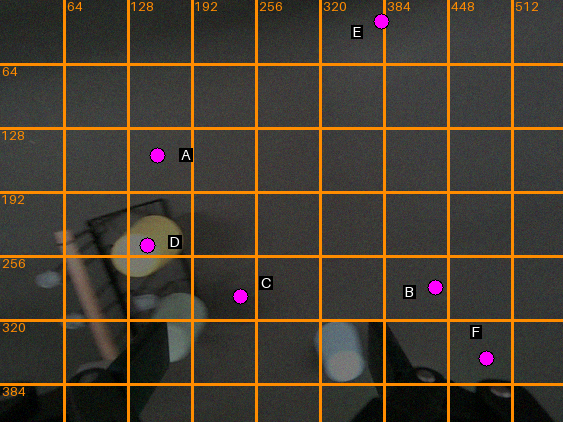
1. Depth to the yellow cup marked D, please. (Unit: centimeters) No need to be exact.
Approximately 43 cm.
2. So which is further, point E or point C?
That's point C.
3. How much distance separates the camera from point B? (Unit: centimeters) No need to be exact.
63 cm or so.
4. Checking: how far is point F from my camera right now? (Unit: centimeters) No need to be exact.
Approximately 67 cm.
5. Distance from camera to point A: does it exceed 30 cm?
Yes.
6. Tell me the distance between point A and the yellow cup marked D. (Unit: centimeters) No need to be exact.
Around 18 cm, point to point.
